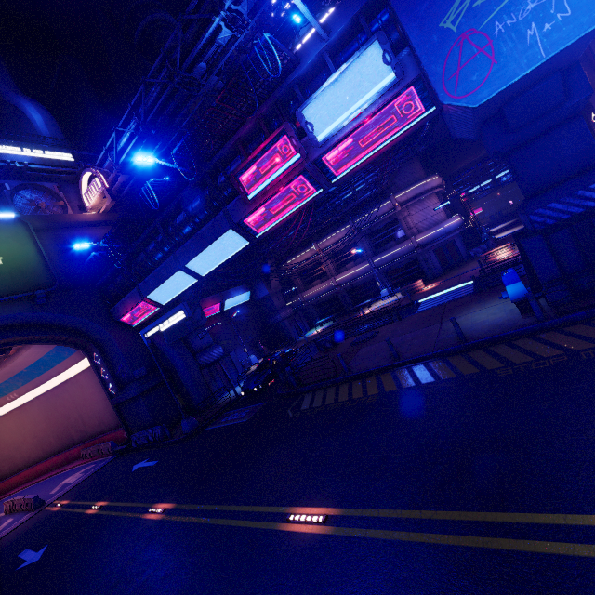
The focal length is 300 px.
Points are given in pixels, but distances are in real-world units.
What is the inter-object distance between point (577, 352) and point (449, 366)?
3.68 m

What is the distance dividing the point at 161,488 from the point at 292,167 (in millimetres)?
15069

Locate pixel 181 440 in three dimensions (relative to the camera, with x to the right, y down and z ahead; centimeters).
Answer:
(-731, 901, 1878)

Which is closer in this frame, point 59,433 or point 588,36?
point 588,36

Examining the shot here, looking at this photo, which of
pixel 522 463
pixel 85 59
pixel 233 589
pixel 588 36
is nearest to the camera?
pixel 522 463

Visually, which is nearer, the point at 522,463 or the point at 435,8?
the point at 522,463

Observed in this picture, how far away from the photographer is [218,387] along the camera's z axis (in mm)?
25141

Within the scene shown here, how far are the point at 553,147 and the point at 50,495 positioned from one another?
3567 centimetres

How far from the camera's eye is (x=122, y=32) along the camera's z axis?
40.2 metres

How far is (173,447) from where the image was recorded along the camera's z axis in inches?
721

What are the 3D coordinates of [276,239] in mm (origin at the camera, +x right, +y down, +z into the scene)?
(-2010, -5585, 28594)

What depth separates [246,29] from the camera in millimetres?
18953

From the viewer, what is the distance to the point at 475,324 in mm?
13164

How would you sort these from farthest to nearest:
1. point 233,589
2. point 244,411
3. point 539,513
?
point 244,411 → point 233,589 → point 539,513

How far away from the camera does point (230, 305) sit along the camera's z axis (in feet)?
113

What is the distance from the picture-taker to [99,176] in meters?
24.8

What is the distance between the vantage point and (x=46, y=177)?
85.3 ft

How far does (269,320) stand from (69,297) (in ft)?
66.3

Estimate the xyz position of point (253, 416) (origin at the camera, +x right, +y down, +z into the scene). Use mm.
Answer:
(-2452, 6632, 16516)

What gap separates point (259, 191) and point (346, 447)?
35.8ft

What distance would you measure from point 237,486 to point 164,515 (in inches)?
124

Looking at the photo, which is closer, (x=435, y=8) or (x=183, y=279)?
(x=435, y=8)

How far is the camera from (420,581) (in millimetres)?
4715
